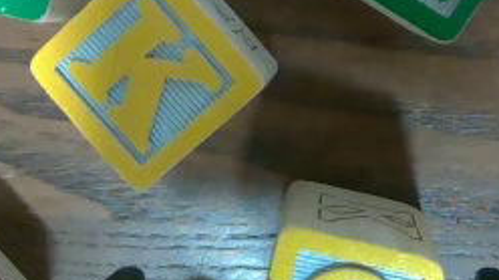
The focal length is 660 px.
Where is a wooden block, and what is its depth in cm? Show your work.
Pixel: (155, 65)
Opposite edges: (94, 0), (210, 131)
Size in the image = sqrt((210 - 94)^2 + (131 - 0)^2) = 175 px
True size: about 2.9 cm
Depth = focal length * true size / size in the image = 660 * 2.9 / 175 = 10.9 cm
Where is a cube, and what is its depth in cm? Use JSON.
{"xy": [357, 272], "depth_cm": 11.3}
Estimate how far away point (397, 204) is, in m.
0.14
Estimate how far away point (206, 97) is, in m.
0.11
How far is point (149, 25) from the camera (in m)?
0.11
